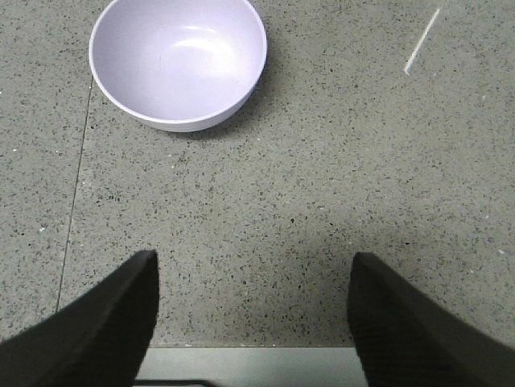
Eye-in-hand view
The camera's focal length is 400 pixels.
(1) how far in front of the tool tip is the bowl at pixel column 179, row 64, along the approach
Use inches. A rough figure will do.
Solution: 10 in
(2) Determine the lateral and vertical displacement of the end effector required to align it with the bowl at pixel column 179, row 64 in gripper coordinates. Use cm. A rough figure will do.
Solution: left 6 cm; up 4 cm
